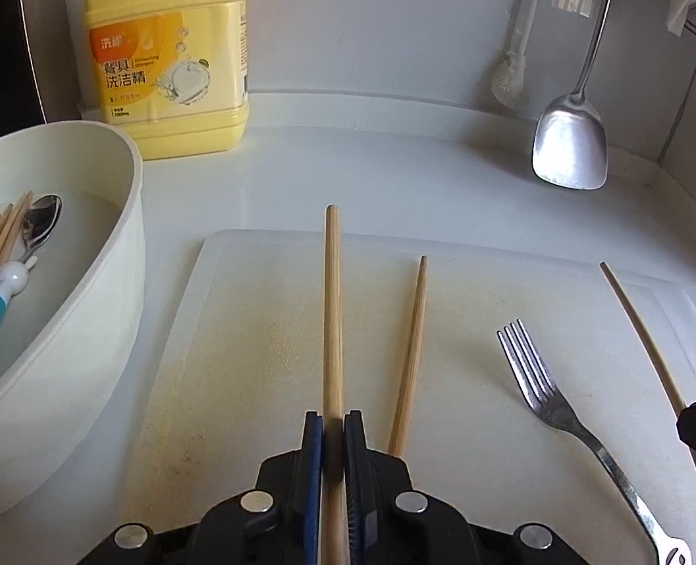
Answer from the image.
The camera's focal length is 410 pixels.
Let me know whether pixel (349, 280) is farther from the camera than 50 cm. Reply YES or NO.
NO.

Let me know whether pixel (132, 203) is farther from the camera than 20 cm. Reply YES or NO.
NO.

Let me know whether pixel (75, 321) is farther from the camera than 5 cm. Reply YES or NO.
YES.

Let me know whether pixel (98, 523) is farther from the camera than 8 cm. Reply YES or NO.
YES.

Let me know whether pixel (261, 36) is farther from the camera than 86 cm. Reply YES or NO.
NO.

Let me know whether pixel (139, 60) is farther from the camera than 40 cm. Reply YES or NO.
NO.

